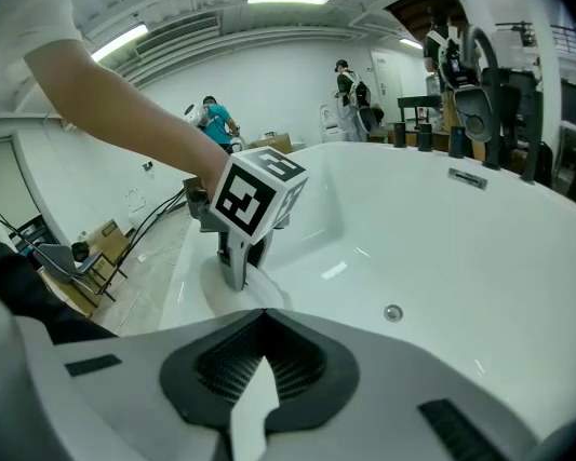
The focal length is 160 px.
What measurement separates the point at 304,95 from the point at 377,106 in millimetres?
1635

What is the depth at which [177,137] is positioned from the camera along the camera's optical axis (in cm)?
15.6

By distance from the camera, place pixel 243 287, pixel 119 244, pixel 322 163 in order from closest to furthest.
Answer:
pixel 243 287 < pixel 322 163 < pixel 119 244

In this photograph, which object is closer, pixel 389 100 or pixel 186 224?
pixel 186 224

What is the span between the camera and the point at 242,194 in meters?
0.142

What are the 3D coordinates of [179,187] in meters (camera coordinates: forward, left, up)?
(2.597, 1.994, 0.810)

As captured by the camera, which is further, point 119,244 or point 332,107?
point 332,107

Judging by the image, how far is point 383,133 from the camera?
274.3 cm

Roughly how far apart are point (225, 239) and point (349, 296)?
568mm

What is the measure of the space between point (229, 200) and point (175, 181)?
323.8 cm

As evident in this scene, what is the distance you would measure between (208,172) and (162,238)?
2329 mm

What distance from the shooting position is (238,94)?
2.340 meters

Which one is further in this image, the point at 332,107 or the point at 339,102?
the point at 332,107

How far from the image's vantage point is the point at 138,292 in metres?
1.072

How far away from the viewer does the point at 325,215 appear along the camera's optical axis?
0.901m

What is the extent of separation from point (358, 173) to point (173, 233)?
7.268 ft

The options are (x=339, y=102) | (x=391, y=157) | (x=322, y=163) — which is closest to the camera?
(x=391, y=157)

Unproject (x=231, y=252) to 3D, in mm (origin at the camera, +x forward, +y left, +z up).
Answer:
(192, 68, -27)

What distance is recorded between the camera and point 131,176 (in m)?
2.162

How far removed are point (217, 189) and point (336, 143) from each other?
81.6 centimetres

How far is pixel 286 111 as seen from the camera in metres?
2.735

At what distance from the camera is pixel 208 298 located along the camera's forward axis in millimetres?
228

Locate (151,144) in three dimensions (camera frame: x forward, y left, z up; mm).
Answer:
(147, 165, 108)
